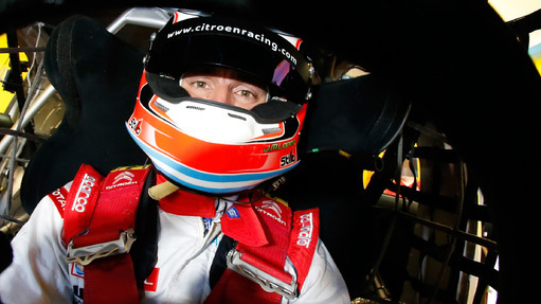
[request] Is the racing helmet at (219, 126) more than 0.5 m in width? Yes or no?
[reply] no
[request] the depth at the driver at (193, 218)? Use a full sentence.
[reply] The distance from the camera to the driver at (193, 218) is 0.742 m.
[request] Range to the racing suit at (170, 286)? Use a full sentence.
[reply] From the viewpoint of this photo, the racing suit at (170, 286) is 0.698 m away.
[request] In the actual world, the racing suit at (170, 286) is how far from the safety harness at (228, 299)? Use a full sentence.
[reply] As the crow flies, the racing suit at (170, 286) to the safety harness at (228, 299) is 0.095 m.
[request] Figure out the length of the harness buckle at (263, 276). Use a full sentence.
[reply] The longest measurement of the harness buckle at (263, 276) is around 0.115 m.
